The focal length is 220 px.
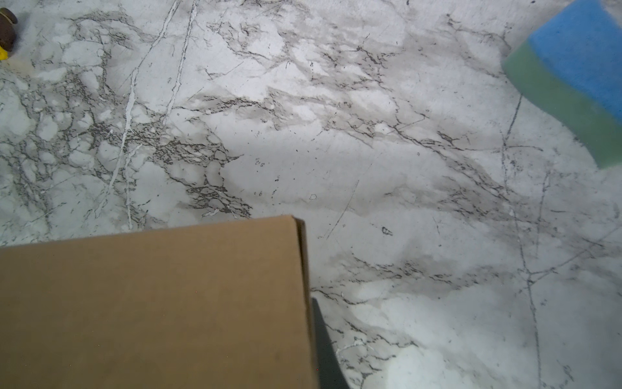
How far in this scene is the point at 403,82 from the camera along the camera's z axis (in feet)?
0.67

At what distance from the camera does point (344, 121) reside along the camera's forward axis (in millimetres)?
201

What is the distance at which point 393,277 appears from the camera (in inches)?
6.51

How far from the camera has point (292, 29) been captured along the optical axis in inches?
9.21

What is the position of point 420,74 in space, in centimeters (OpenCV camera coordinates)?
(11.1, -9.8, 20.3)

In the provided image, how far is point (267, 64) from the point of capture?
0.23 m

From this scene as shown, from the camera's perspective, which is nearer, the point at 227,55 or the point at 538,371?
the point at 538,371

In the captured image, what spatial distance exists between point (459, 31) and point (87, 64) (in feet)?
1.34

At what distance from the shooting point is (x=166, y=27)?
0.26 metres

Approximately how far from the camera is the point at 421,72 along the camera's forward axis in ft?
0.67

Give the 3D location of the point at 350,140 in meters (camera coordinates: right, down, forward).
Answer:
(0.043, -0.039, 0.196)

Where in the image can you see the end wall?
(151, 303)

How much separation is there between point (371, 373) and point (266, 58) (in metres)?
0.27

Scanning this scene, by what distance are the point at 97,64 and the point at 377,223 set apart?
353 mm

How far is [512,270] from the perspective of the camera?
157mm

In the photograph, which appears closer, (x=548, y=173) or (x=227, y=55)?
(x=548, y=173)

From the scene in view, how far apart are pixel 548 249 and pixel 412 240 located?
0.09 meters

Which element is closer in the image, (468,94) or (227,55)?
(468,94)
